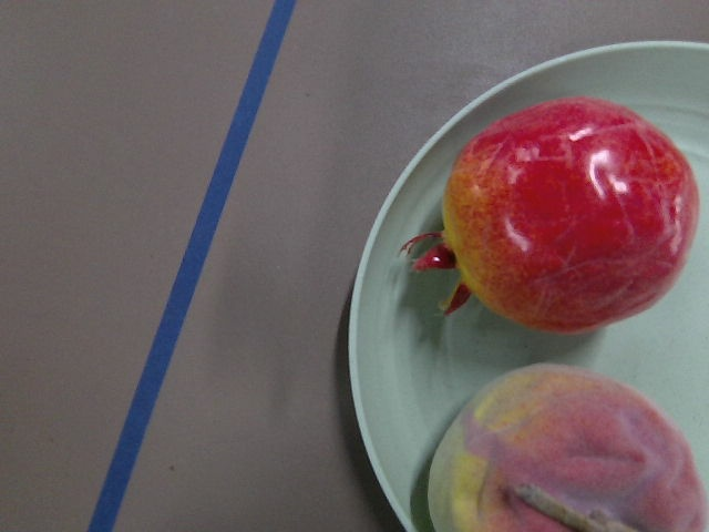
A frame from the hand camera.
- Measuring sideways from the fruit at pixel [572, 198], which edge of the frame, left or right, could a ruler reach only in the longest distance?
- left
- Which border of the image, right or left, is farther from the fruit at pixel [572, 198]?
- left
